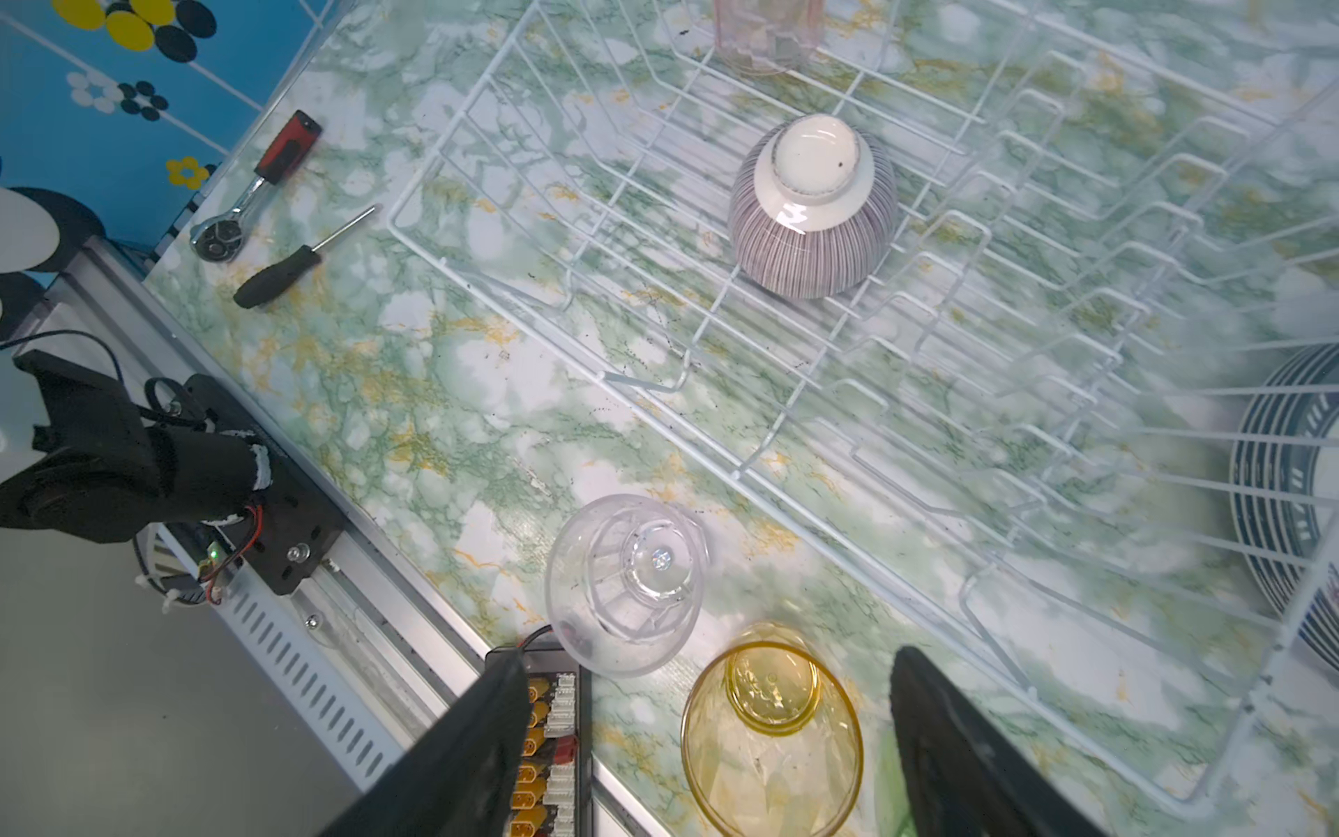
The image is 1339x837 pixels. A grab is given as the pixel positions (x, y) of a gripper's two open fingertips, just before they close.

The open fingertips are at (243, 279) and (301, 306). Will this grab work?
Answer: Yes

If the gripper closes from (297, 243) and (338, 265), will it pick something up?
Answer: Yes

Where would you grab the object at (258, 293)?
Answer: [[292, 245], [314, 289]]

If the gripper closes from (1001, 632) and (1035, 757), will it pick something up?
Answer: No

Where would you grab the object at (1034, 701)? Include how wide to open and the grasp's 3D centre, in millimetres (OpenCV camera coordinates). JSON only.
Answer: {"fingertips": [[1027, 727], [1054, 684]], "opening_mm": 28, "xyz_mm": [192, 163, 270]}

